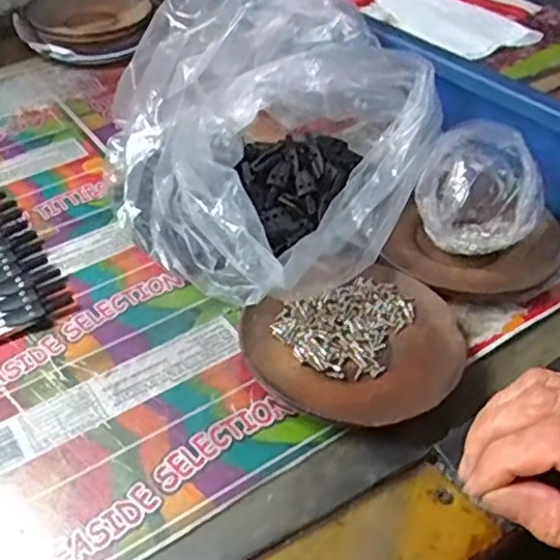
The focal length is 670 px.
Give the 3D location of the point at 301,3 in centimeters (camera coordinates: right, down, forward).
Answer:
(1.4, -18.4, 45.4)

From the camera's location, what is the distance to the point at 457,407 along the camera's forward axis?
0.36m

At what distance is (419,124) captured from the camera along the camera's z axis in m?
0.45

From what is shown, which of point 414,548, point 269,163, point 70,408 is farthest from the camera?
point 269,163

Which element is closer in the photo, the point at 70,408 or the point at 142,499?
the point at 142,499

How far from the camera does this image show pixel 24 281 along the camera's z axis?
1.300 feet

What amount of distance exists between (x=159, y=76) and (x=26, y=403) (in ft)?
0.80

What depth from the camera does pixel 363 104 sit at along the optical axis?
469mm

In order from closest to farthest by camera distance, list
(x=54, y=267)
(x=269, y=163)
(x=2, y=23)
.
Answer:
(x=54, y=267) → (x=269, y=163) → (x=2, y=23)

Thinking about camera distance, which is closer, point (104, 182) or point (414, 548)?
point (414, 548)

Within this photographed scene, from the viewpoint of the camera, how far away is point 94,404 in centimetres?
34.5

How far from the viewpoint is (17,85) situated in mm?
585

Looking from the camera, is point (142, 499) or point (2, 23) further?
point (2, 23)

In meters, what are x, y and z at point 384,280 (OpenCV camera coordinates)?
(0.060, 0.000, 0.402)

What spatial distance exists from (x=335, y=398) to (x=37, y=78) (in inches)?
16.99

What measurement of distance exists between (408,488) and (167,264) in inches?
7.56

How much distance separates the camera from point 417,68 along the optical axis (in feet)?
1.44

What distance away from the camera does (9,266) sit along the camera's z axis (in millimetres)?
404

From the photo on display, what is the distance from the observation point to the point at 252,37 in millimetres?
473

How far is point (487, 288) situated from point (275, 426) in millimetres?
157

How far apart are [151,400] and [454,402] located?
0.16m

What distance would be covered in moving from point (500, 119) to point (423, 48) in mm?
78

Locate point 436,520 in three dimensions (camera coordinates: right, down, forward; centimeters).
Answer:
(7.0, 10.9, 31.0)
